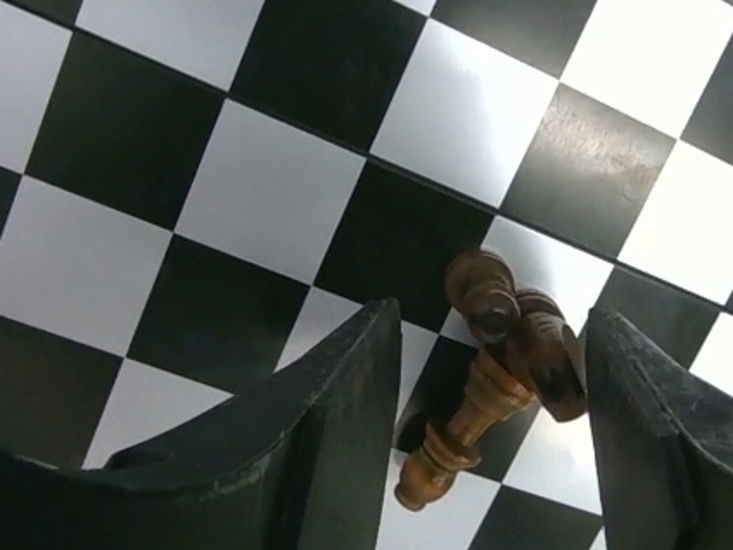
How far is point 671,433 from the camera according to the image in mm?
78

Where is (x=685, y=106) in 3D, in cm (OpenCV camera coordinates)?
(7.3, -3.9, 16.0)

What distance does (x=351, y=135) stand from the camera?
164 mm

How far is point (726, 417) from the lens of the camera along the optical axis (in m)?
0.083

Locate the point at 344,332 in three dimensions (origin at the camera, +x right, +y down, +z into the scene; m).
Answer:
(-0.003, 0.009, 0.128)

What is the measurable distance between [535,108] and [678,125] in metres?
0.034

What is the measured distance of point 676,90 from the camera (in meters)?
0.159

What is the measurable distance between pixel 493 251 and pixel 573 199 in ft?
0.072

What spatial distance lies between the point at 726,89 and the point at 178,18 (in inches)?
4.74

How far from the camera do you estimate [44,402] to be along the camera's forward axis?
185 millimetres

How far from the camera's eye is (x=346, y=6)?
15.6 cm

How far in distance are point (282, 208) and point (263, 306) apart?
0.077 ft

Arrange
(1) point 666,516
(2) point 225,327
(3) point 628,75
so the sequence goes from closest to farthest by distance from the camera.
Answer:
1. (1) point 666,516
2. (3) point 628,75
3. (2) point 225,327

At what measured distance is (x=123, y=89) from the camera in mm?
163

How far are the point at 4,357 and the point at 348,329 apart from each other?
0.093m

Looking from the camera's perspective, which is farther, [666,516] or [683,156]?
[683,156]

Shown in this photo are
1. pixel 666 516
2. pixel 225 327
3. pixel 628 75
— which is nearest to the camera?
pixel 666 516

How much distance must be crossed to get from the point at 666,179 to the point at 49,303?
141 mm

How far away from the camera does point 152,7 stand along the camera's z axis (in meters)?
0.158

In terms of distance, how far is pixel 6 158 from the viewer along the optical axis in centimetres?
16.8

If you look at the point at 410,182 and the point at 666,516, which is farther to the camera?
the point at 410,182

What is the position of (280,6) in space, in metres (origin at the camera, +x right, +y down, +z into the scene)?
(-0.017, -0.056, 0.156)

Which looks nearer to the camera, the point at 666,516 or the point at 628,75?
the point at 666,516
